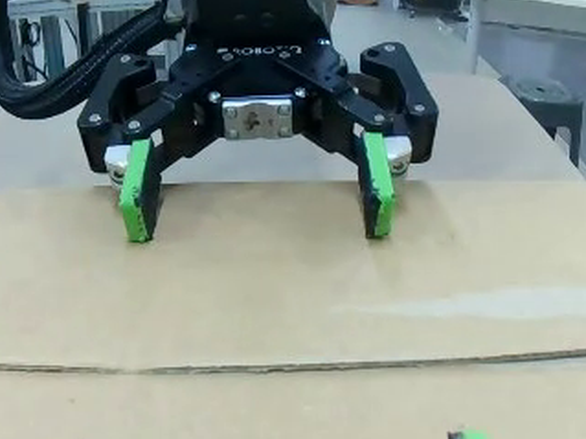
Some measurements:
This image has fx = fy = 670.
Query: Distance of the spot at <217, 83> from the lens?
Result: I'd estimate 35.3cm.
Query: Depth reading at the spot at <322, 357>?
Result: Around 27.5cm.
Query: quick check: the spot at <338, 94> or the spot at <458, 10> closer to cam?
Result: The spot at <338, 94> is nearer.
Query: Work out how far the spot at <552, 112> is from the camera's viewpoint.
Result: About 206.9cm.
Query: Please tell me the depth of the spot at <272, 78> as seen from the camera.
Result: Around 36.0cm.
Query: What distance is the spot at <447, 370> from the camera at?
Result: It's roughly 27.1cm from the lens.
Query: Can you measure the spot at <217, 83> to the spot at <552, 112>?
Result: My estimate is 195.7cm.
